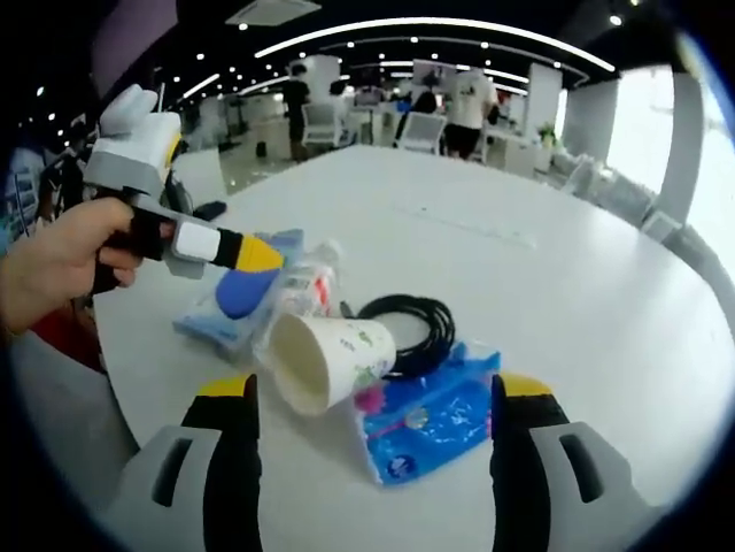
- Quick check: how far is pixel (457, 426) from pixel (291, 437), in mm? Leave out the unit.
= 135
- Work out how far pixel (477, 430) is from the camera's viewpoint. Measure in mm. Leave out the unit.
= 152
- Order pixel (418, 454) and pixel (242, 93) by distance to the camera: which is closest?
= pixel (418, 454)
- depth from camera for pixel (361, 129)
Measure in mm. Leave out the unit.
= 3155
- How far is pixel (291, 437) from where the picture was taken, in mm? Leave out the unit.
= 158
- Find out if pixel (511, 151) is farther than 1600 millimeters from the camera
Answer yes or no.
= Yes
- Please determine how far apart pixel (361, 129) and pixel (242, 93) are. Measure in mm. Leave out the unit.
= 2876
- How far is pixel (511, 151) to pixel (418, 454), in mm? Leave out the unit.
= 3095
